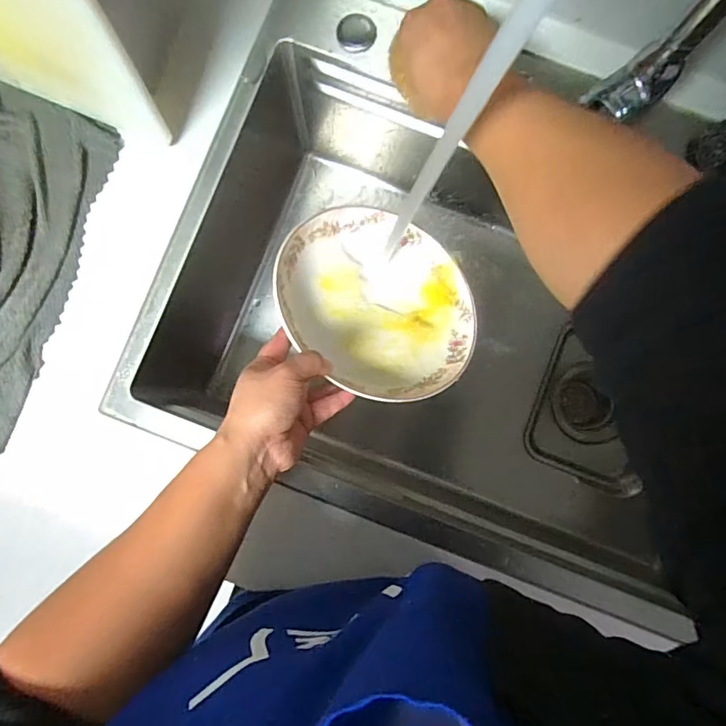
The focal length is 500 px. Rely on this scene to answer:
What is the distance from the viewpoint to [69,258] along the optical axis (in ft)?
1.46

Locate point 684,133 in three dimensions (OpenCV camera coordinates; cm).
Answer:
(29.2, -20.9, 45.3)

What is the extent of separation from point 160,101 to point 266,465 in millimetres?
358

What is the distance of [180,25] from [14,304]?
30.4 centimetres

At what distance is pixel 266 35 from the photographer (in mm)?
472

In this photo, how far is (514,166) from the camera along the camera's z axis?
0.30 metres

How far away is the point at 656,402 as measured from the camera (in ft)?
0.83

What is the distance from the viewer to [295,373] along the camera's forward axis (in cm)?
36.0

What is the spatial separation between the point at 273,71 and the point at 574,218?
1.519 ft

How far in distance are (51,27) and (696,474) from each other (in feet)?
1.63

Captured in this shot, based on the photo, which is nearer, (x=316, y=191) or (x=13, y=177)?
(x=13, y=177)

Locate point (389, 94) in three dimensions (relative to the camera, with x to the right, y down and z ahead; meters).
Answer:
(0.026, -0.263, 0.487)

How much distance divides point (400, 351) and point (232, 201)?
29.1cm

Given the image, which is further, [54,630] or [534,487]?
[534,487]

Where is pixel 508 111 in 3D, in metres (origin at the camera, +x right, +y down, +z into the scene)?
(0.087, -0.151, 0.298)

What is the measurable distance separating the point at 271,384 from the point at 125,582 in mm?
148

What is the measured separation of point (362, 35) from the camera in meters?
0.47

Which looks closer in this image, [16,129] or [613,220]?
[613,220]

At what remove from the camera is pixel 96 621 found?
0.27 metres

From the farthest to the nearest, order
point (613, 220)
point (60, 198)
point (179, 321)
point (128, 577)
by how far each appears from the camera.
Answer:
point (179, 321) → point (60, 198) → point (128, 577) → point (613, 220)

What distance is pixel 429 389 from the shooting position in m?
0.44

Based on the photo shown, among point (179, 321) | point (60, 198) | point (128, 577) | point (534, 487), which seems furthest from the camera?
point (534, 487)

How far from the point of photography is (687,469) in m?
0.24
